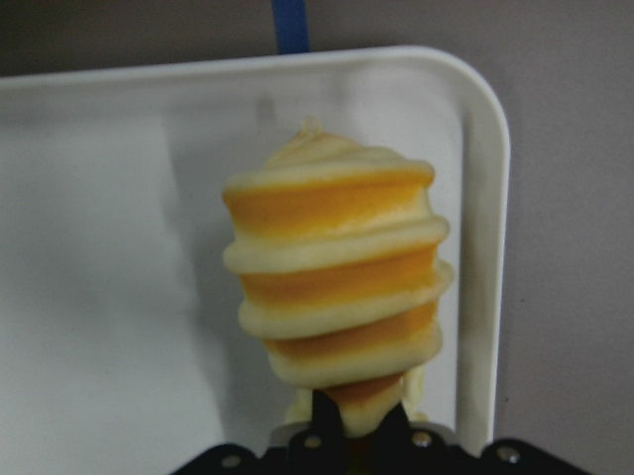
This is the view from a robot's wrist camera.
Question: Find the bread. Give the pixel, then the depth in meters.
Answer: (x=337, y=287), 0.117 m

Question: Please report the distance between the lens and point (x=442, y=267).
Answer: I'd say 0.133 m.

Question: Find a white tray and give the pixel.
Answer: (x=100, y=248)

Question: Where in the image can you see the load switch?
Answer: I can't tell, because I don't see any load switch.

